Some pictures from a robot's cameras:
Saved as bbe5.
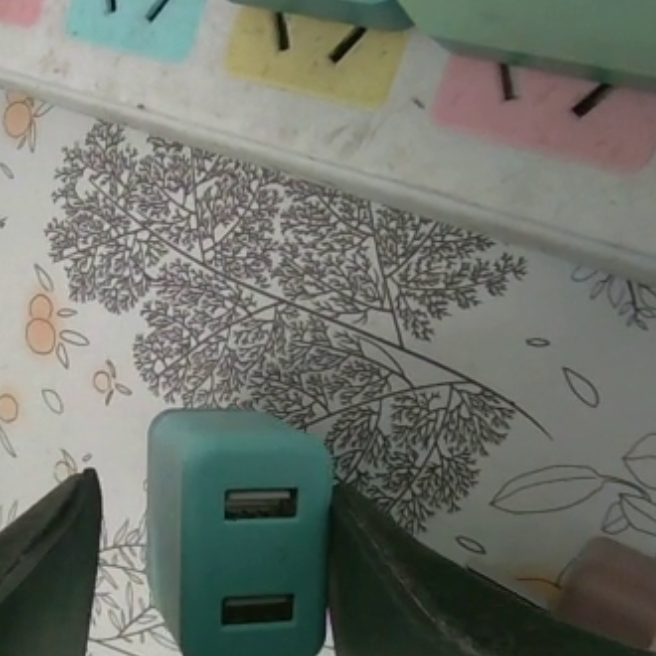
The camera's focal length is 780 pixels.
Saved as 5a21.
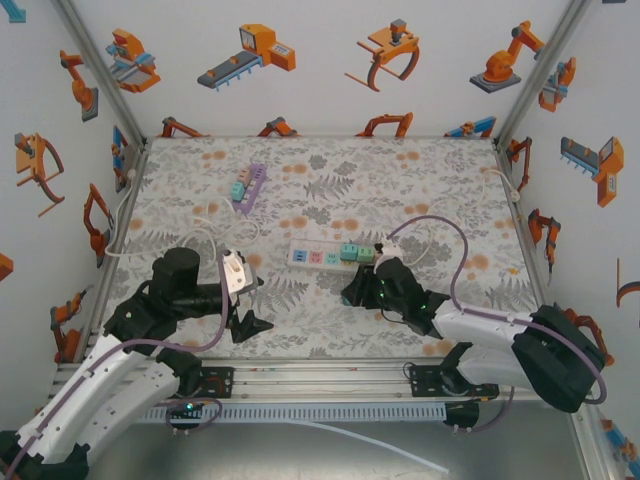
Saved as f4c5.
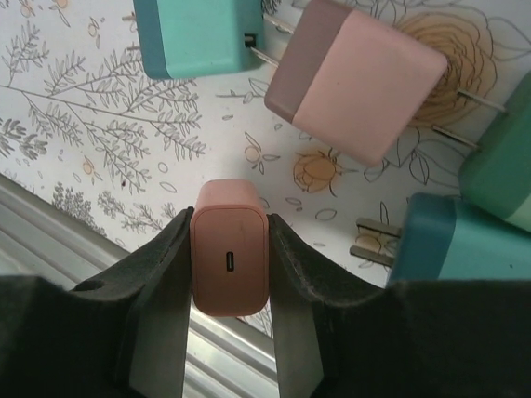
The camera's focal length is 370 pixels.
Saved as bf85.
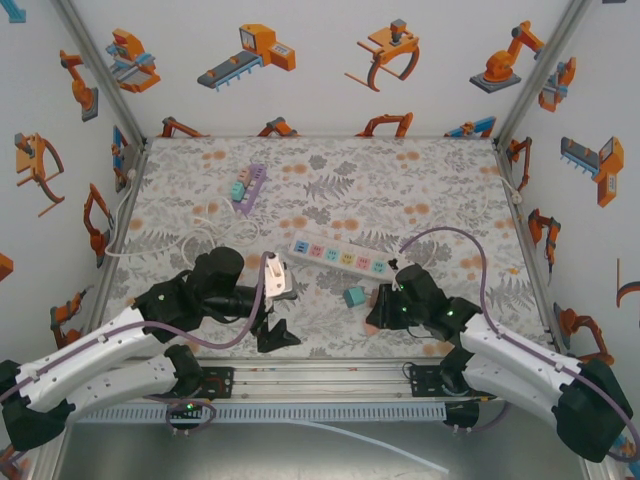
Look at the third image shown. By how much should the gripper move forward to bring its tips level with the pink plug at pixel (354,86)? 1.1 cm
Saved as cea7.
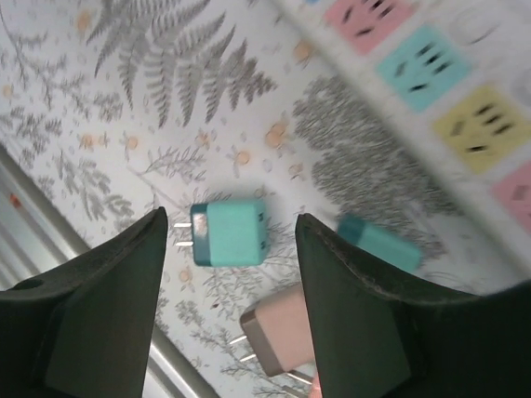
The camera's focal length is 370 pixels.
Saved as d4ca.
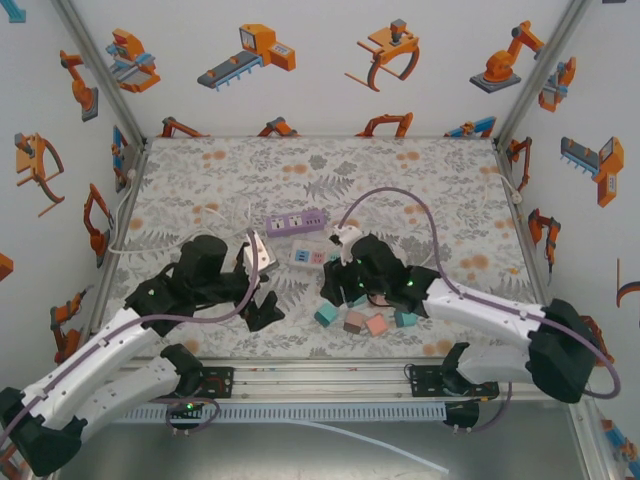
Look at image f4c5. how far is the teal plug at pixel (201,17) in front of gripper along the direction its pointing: 4.6 cm
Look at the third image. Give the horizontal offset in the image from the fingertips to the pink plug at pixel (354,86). right: 3.8 cm
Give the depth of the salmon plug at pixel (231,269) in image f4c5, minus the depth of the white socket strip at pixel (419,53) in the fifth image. -6.1 cm
